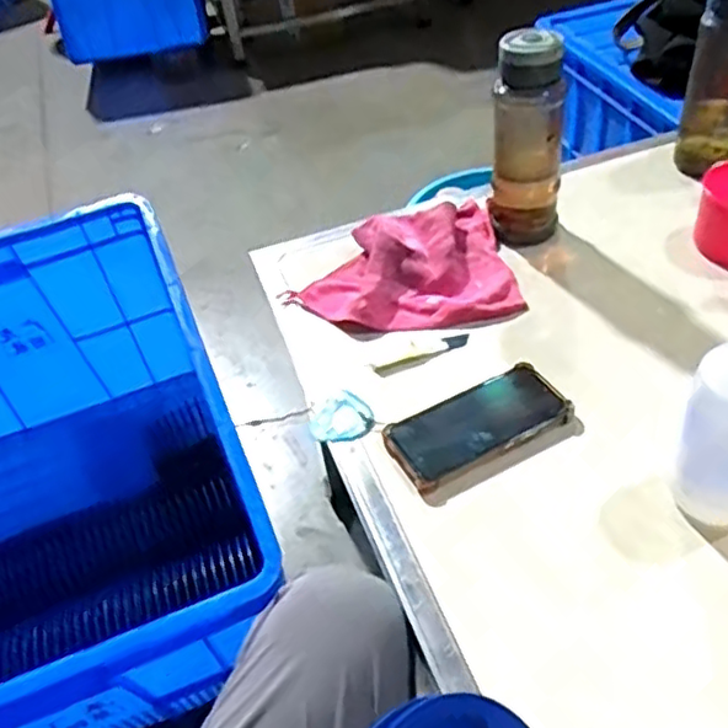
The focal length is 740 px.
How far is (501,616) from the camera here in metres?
0.541

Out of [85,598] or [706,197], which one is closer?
[706,197]

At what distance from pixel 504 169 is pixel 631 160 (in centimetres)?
25.6

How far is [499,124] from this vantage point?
804 mm

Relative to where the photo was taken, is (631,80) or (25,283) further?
(631,80)

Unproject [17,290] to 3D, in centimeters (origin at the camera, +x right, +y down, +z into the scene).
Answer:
(-48.4, -10.2, 103.8)

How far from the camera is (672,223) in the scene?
0.863m

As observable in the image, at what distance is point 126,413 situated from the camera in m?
1.303

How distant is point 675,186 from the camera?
0.908 meters

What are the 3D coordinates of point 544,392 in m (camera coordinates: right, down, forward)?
(0.167, 0.027, 0.690)

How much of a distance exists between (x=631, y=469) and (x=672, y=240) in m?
0.335

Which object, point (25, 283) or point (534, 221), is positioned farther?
point (25, 283)

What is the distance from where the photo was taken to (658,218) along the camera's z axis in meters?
0.876

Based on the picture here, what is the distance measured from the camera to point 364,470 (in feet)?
2.145

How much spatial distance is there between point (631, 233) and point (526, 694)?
0.557m

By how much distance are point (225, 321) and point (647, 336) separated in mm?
1030

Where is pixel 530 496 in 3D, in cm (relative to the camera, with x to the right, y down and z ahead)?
(13.7, 10.9, 61.2)

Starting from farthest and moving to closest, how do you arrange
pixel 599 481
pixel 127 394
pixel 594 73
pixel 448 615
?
pixel 594 73, pixel 127 394, pixel 599 481, pixel 448 615

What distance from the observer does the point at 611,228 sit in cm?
88.5

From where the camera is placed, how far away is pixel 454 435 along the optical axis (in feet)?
2.176

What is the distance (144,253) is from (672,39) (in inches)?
38.74

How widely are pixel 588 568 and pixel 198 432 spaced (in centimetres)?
83.4

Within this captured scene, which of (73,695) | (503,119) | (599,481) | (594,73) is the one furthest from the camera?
(594,73)
